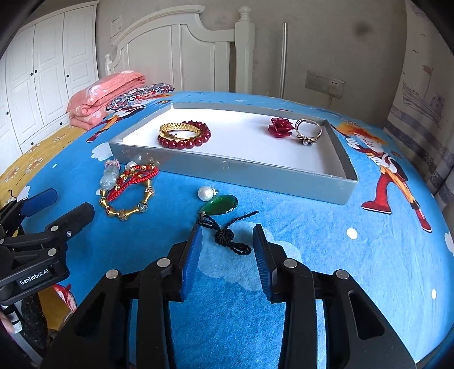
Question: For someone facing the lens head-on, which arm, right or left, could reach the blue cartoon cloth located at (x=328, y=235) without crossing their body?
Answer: left

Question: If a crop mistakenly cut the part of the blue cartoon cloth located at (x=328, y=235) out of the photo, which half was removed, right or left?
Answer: right

